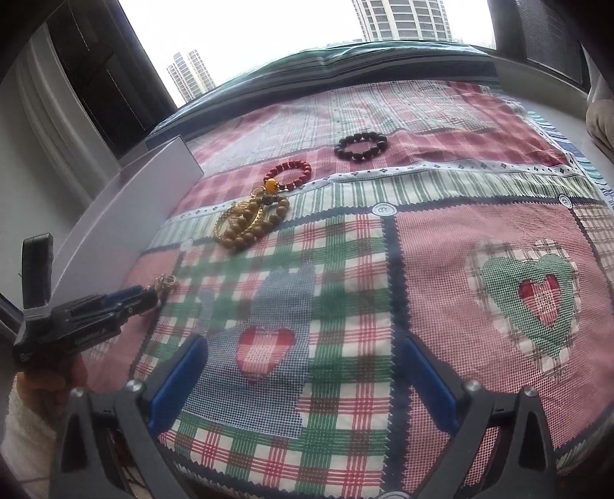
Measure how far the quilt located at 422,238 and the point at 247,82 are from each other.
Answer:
65.8 centimetres
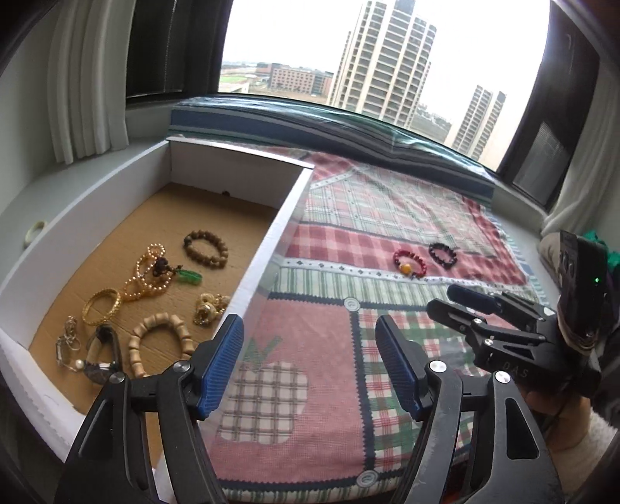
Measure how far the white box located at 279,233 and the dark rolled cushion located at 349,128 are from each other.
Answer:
54.0 centimetres
